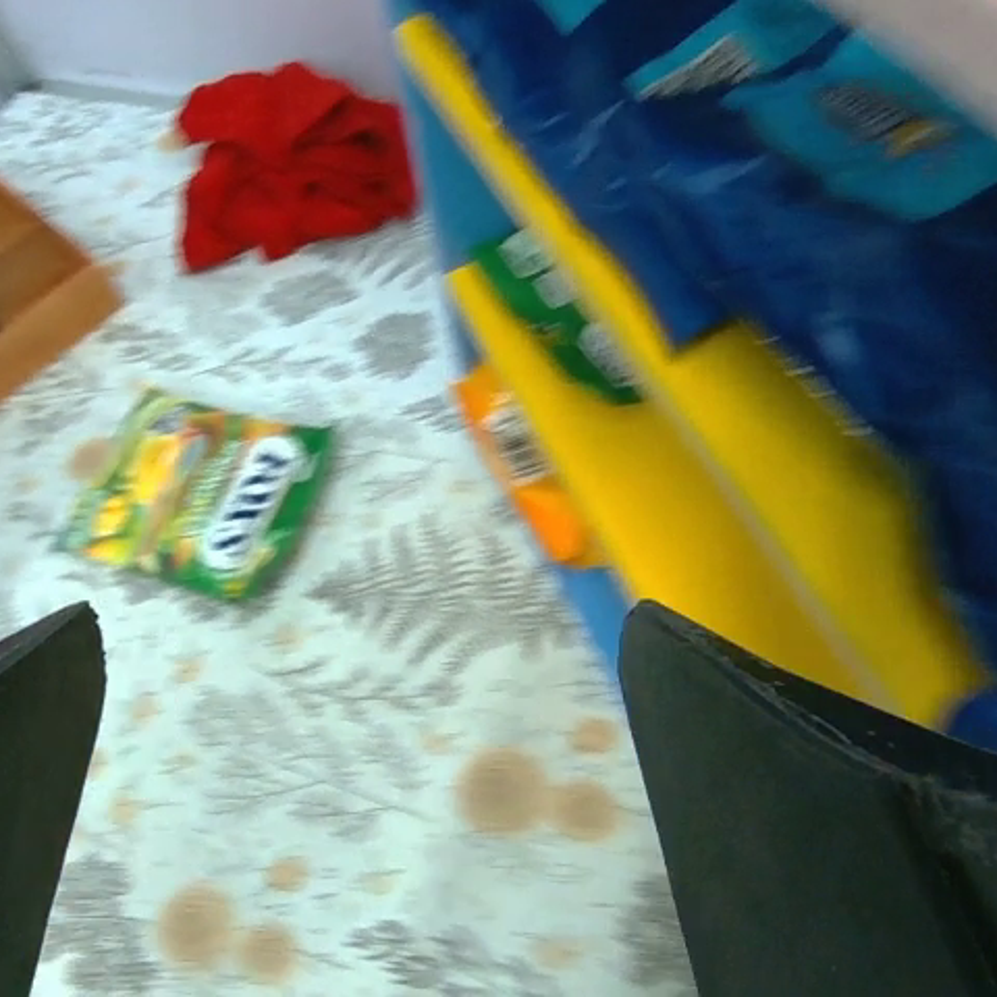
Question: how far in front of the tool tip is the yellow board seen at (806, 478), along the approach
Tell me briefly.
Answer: 5.6 cm along the approach axis.

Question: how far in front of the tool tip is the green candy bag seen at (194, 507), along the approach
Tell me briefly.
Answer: 28.1 cm along the approach axis.

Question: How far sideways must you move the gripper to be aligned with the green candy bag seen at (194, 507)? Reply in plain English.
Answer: Roughly 10.7 cm left for the green candy bag seen at (194, 507).

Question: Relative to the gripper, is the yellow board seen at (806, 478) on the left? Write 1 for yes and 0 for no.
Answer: 0

